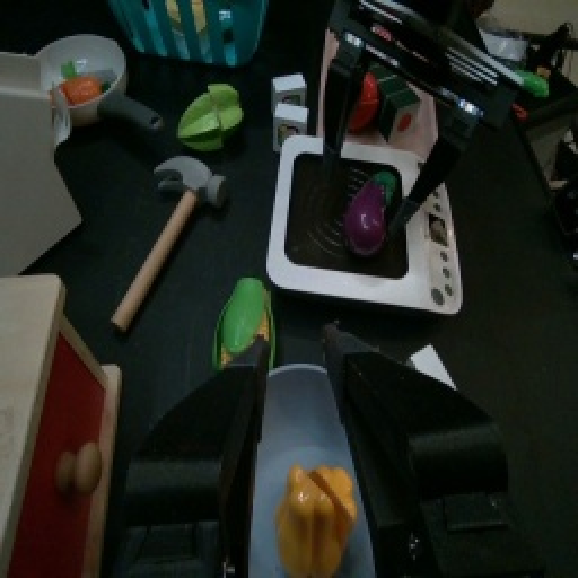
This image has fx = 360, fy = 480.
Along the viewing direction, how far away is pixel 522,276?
36.2 cm.
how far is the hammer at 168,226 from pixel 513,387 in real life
33.8 cm.
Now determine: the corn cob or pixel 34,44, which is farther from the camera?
Pixel 34,44.
